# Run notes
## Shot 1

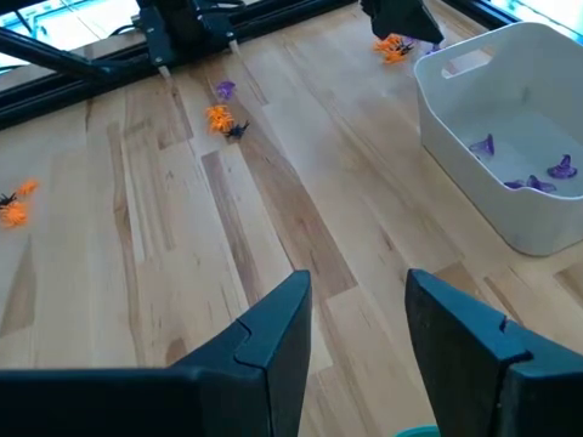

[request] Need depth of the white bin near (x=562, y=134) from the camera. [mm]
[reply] ~356 mm
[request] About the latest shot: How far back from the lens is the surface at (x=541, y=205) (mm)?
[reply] ~247 mm
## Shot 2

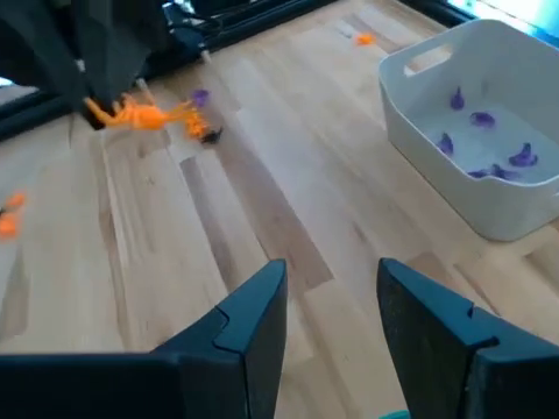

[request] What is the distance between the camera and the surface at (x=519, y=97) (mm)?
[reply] ~362 mm
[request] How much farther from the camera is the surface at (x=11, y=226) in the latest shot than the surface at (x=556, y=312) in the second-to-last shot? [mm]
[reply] 187 mm
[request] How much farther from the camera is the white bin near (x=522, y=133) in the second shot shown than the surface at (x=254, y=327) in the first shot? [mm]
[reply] 287 mm
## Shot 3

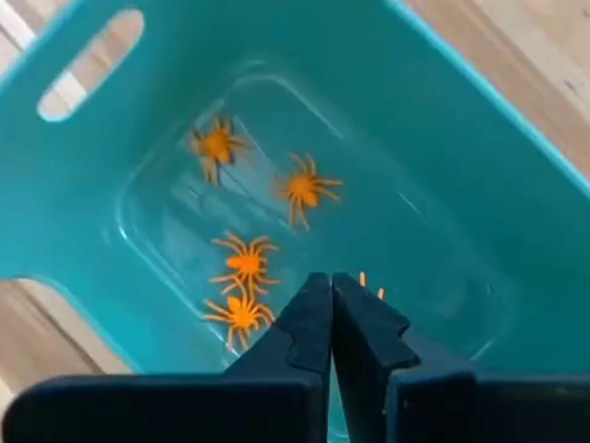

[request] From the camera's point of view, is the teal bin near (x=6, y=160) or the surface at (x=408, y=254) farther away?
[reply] The surface at (x=408, y=254)
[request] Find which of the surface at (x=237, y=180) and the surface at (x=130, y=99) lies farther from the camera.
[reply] The surface at (x=237, y=180)
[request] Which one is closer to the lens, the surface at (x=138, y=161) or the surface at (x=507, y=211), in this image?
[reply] The surface at (x=507, y=211)
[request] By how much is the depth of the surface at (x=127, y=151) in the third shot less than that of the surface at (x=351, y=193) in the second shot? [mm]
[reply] 194 mm
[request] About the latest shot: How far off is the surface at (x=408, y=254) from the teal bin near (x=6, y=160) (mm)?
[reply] ~161 mm
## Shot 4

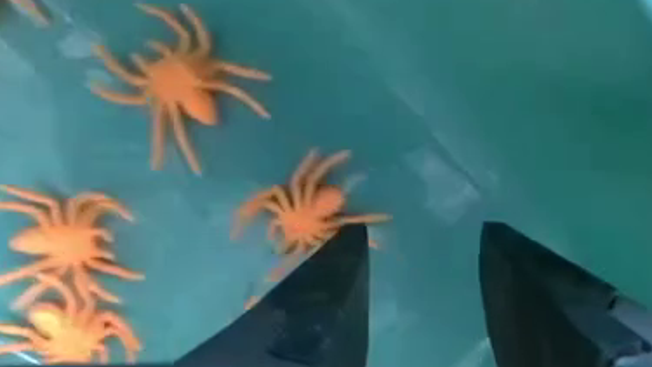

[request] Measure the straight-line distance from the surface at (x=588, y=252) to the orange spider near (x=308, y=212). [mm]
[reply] ~69 mm
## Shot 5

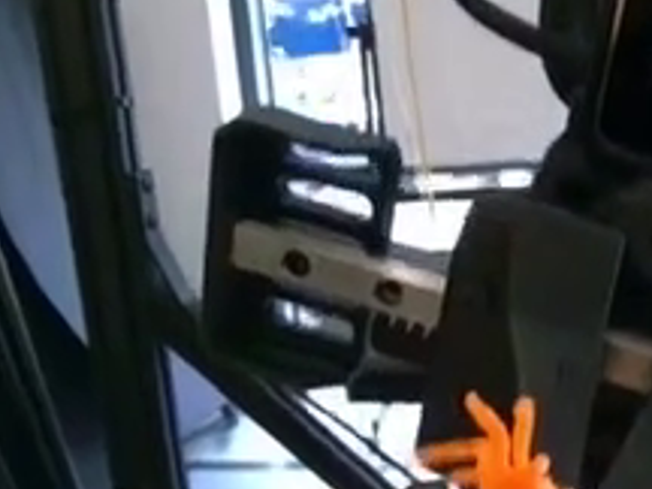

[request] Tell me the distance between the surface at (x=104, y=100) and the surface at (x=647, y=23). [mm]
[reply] ~408 mm
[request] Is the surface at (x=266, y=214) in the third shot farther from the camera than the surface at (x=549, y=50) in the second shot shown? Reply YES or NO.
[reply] NO
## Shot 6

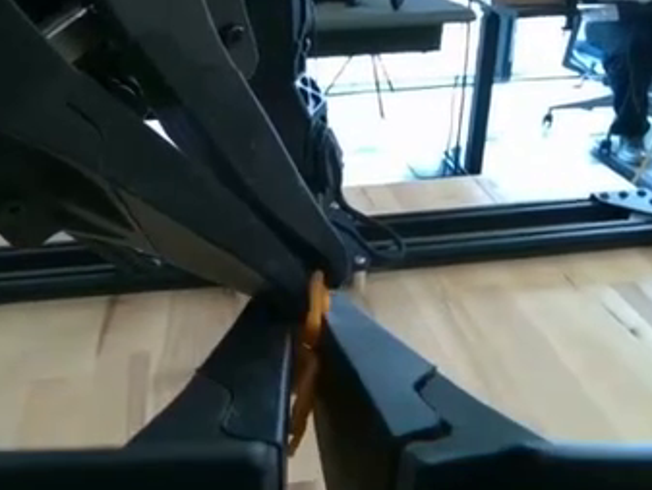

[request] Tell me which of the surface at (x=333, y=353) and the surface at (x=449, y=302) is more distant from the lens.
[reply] The surface at (x=449, y=302)
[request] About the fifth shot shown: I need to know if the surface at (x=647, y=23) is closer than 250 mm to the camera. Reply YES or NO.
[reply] YES
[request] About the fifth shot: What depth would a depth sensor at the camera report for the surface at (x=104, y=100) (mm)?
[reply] ~549 mm
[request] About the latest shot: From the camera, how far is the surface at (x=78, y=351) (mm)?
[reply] ~487 mm
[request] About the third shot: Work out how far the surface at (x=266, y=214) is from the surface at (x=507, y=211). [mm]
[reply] ~100 mm
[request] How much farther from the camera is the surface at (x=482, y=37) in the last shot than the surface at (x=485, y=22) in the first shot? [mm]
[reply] 2017 mm
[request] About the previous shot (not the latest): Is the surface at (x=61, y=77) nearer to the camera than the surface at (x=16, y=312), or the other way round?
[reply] The surface at (x=61, y=77)
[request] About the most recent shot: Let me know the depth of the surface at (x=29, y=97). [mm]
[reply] ~95 mm
